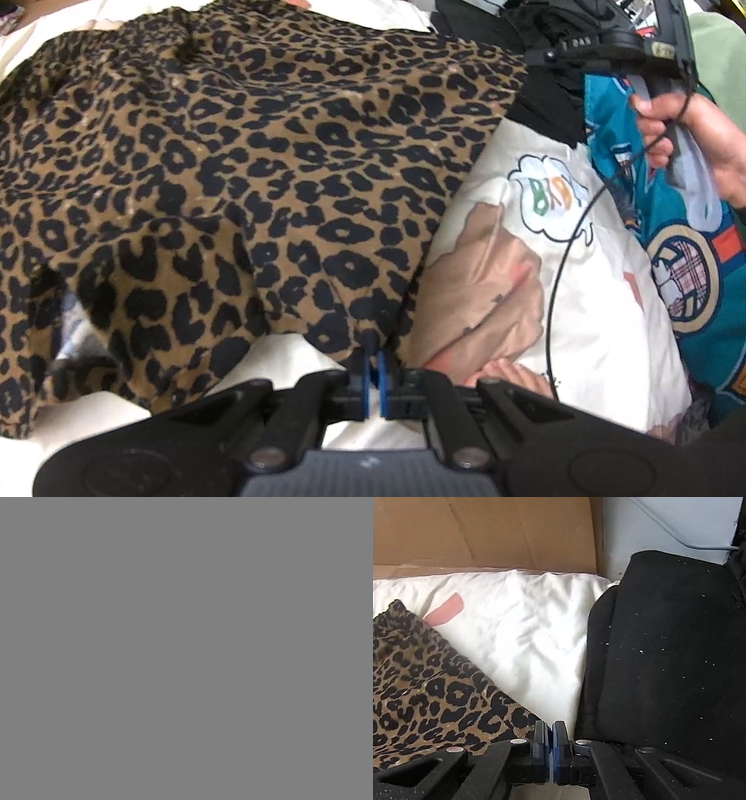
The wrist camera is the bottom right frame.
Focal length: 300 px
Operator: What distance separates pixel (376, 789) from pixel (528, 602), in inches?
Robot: 15.8 inches
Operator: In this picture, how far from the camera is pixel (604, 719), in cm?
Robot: 27.1 centimeters
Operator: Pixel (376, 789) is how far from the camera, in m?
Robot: 0.055 meters
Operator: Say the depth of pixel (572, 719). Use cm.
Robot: 29.6 centimeters
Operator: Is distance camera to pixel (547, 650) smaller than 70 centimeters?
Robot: Yes
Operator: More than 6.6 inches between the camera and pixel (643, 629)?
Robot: Yes
